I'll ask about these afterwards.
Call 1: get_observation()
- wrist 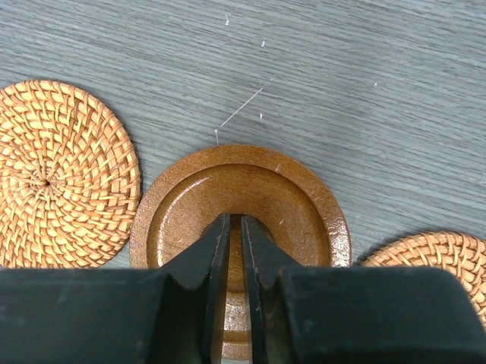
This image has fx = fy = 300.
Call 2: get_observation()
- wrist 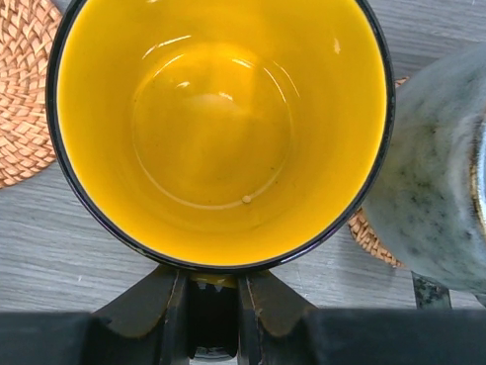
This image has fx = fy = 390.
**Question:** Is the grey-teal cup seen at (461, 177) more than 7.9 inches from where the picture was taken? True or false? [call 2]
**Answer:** false

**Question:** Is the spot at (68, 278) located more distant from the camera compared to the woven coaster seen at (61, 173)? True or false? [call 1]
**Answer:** false

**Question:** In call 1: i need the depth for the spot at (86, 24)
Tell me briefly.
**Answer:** I'd say 6.0 inches.

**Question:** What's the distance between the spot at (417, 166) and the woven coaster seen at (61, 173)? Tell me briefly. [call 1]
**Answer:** Roughly 7.2 inches in a straight line.

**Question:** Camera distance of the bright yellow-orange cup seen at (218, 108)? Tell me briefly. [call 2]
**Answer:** I'd estimate 5.9 inches.

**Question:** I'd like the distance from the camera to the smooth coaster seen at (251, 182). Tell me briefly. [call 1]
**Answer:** The smooth coaster seen at (251, 182) sits about 5.7 inches away.

